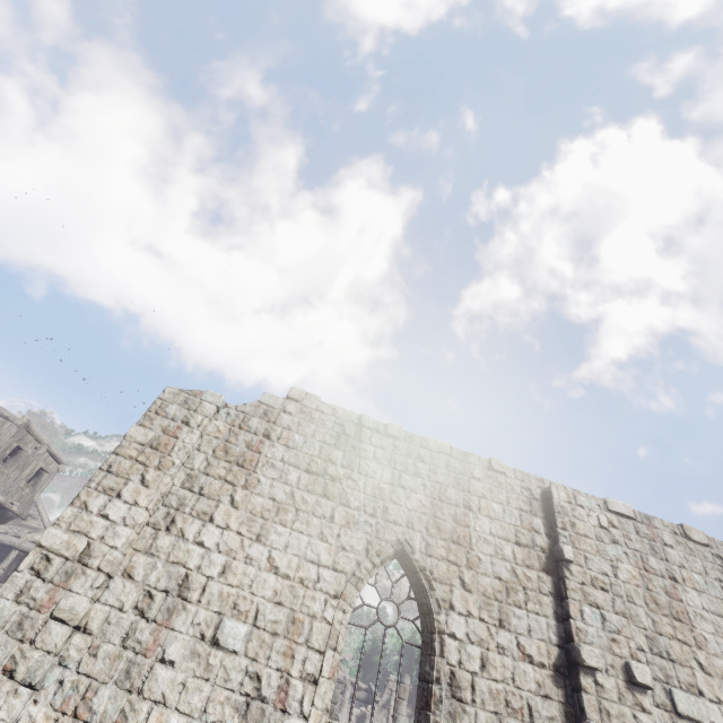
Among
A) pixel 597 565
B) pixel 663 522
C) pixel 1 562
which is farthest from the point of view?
pixel 1 562

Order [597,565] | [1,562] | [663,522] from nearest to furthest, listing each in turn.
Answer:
[597,565]
[663,522]
[1,562]

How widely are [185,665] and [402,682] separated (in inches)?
578

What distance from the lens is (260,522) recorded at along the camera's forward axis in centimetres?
732

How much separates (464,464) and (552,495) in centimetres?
221

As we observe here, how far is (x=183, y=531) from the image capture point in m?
6.89

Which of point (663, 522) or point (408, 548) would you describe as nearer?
point (408, 548)

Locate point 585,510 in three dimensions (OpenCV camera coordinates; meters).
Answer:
(5.46, 3.62, 8.80)

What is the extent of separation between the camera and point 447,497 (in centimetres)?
850

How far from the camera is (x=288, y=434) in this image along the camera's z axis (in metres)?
8.72

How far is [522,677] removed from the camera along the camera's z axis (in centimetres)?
652

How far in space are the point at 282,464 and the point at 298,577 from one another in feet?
7.49

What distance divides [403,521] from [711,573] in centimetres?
768

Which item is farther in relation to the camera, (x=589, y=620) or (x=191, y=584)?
(x=589, y=620)

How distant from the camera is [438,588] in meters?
7.20

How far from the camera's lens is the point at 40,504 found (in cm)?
2538

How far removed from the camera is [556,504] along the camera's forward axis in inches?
344

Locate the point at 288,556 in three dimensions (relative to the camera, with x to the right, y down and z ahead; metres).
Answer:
(-1.42, 3.79, 7.04)

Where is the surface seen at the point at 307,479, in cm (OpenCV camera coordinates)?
(-120, 264, 809)

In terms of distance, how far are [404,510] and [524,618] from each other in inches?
118

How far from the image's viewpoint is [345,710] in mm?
25188

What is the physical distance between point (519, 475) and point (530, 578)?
2.47 meters

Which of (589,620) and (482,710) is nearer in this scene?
(482,710)
